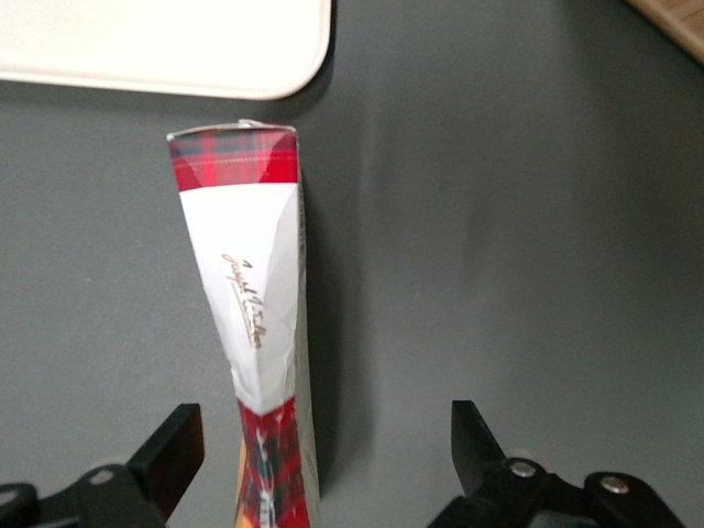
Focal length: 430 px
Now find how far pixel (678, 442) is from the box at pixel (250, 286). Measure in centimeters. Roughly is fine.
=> It's about 31 centimeters.
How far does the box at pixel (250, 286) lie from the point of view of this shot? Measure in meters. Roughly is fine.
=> Maybe 0.13 meters.
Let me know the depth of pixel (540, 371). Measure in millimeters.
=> About 263 millimeters from the camera.
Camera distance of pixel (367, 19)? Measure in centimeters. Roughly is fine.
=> It's about 22 centimeters away.
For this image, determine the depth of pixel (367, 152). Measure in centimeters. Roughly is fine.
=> It's roughly 23 centimeters from the lens.
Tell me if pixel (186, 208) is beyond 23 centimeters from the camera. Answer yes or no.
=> no
